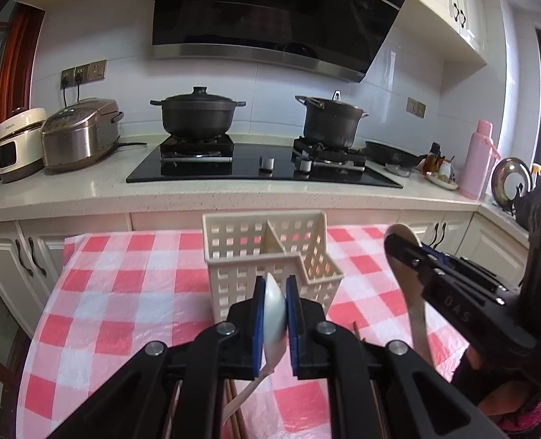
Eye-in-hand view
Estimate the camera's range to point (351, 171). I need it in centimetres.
~75 cm
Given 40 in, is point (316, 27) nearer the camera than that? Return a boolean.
true
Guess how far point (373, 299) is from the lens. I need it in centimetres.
~36 cm
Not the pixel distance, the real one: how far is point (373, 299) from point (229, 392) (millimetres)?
~280 mm
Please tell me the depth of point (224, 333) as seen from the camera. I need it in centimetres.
~7 cm
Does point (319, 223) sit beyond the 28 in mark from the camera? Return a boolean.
false
